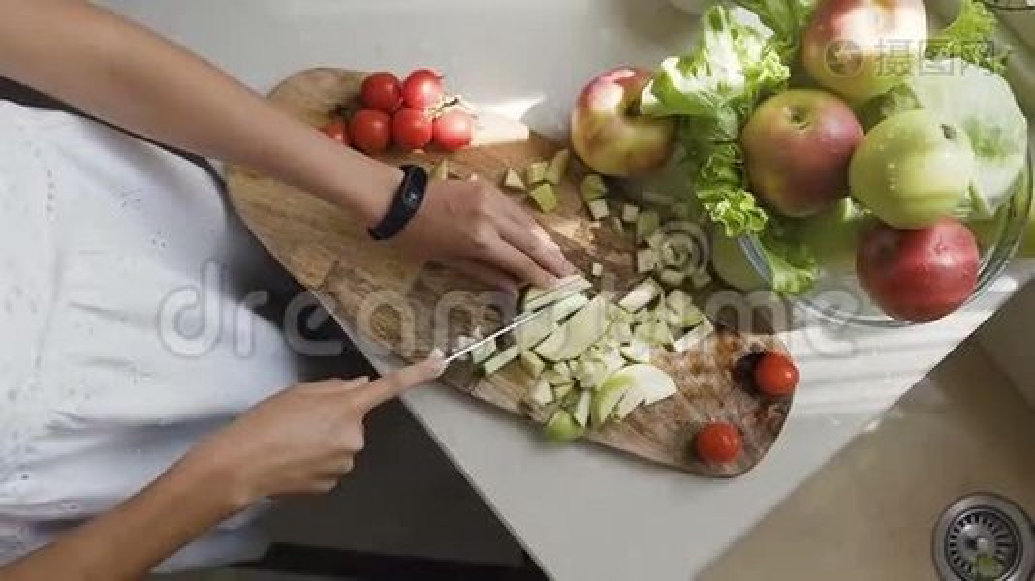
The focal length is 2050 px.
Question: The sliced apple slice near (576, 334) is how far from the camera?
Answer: Approximately 1.4 m

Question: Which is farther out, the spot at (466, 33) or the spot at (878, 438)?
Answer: The spot at (878, 438)

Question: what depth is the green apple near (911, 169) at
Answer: Approximately 1.2 m

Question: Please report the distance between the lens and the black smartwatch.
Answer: Approximately 1.4 m

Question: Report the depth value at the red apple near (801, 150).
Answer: Approximately 1.3 m

